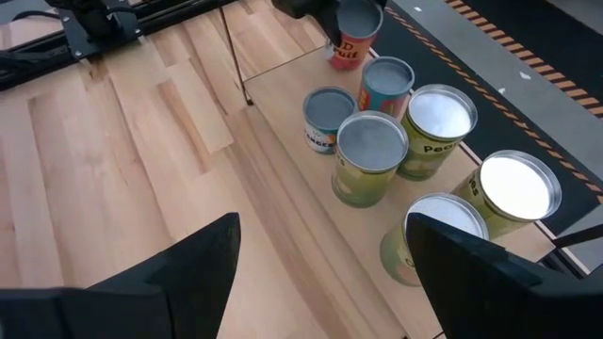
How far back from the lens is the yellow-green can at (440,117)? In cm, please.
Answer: 31.0 centimeters.
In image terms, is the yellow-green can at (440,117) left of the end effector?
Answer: No.
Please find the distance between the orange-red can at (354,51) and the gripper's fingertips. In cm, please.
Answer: 35.4 centimeters.
